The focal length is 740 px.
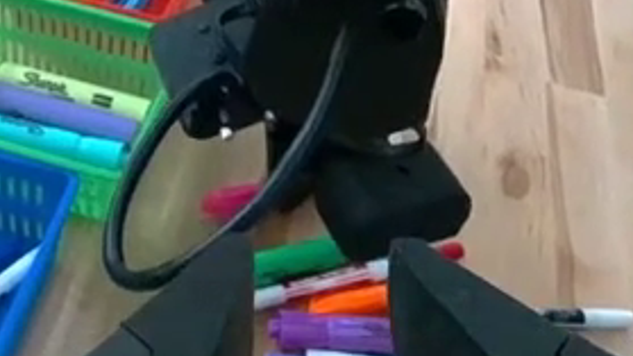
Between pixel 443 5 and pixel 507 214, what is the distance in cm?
24.4

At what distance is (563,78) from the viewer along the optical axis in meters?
0.54

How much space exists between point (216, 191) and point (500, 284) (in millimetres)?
165

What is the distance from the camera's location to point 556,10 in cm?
58.7

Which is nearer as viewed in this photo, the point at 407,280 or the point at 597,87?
the point at 407,280

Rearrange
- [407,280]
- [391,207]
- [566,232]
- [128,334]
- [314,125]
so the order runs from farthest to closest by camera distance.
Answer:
[566,232]
[391,207]
[314,125]
[407,280]
[128,334]

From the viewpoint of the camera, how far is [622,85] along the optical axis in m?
0.55

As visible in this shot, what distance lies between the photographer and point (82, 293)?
14.23 inches

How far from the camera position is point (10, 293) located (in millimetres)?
348

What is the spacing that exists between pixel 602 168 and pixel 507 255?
10.8cm

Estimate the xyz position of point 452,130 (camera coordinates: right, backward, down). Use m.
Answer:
(0.087, -0.483, -0.031)

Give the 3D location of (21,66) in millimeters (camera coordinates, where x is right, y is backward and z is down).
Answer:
(-173, -418, -65)

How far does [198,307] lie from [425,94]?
0.16 meters

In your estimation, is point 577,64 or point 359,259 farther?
point 577,64

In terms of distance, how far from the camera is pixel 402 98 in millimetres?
232

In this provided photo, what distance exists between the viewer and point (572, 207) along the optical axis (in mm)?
461

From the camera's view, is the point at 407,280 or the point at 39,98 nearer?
the point at 407,280

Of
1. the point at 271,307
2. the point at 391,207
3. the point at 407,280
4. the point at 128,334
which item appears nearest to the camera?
the point at 128,334

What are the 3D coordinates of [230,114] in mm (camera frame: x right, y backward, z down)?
(-35, -298, -26)

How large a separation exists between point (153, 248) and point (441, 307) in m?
0.32

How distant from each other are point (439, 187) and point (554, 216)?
167 mm

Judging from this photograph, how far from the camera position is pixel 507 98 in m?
0.51

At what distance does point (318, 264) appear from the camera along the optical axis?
15.48 inches
